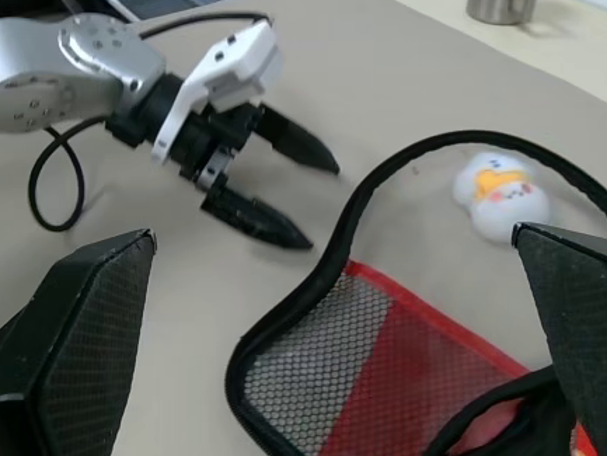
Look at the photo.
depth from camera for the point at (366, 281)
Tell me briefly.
Roughly 34.5 centimeters from the viewpoint.

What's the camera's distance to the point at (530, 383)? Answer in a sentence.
Its depth is about 28.3 centimeters.

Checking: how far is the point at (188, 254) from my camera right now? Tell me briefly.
36.4 centimeters from the camera.

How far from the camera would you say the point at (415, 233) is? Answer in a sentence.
That's 38.1 centimeters.

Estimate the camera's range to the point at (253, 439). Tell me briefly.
Somewhere near 28.0 centimeters.

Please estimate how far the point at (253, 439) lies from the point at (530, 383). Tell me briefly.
About 14.0 centimeters.

